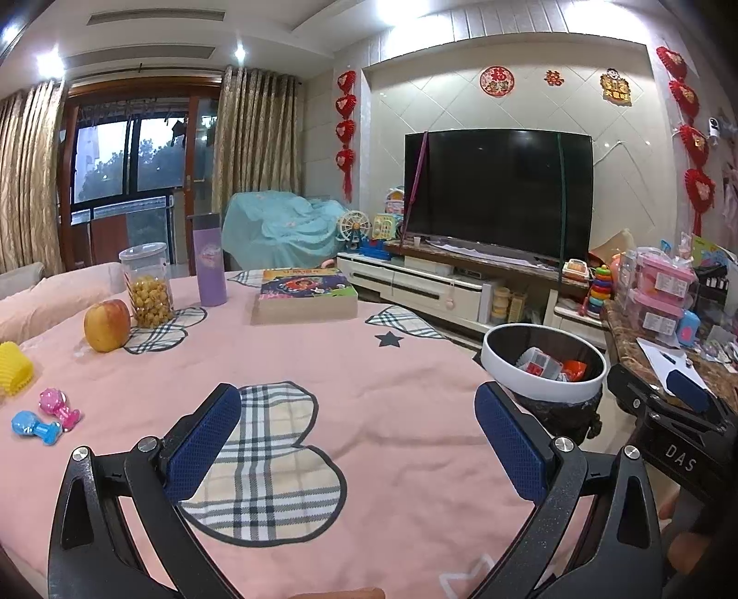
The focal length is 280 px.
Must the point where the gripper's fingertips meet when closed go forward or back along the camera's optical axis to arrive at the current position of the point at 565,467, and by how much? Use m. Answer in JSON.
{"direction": "back", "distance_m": 0.080}

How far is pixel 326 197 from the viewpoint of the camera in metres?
2.615

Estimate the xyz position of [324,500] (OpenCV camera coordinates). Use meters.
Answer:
(-0.023, 0.147, 0.175)

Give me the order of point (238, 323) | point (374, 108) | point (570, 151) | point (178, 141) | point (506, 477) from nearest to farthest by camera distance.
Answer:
point (506, 477)
point (238, 323)
point (570, 151)
point (374, 108)
point (178, 141)

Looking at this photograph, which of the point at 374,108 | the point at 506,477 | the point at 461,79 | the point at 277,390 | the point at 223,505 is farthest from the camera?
the point at 374,108

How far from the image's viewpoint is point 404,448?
0.230 meters

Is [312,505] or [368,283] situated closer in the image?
[312,505]

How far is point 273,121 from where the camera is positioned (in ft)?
7.887

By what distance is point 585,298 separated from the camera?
100.3cm

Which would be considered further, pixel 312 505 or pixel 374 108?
pixel 374 108

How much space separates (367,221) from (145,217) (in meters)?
3.077

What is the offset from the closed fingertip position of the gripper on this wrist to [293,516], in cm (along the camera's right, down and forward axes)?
(-4.4, 11.7, 2.7)

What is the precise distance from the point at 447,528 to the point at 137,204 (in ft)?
13.890

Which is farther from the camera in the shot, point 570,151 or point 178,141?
point 178,141

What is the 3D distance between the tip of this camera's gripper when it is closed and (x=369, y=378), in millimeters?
215

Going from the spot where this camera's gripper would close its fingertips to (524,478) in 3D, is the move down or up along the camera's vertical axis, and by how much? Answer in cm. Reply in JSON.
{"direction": "down", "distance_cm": 1.7}

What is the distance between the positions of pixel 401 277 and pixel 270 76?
2504mm

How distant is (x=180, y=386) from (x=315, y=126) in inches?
117.45

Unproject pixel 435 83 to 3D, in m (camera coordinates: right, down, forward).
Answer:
(0.583, -1.610, 1.562)

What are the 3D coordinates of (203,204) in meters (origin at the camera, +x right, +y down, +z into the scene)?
(-1.481, -0.963, 2.378)

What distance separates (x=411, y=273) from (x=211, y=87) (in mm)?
2659

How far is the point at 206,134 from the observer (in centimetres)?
217.1

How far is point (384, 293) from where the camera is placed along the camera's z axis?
1.866 metres

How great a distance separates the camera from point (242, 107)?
6.946 ft

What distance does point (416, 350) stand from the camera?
0.404 meters

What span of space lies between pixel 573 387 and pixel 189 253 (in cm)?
296.9

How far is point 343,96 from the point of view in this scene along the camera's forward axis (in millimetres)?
2011
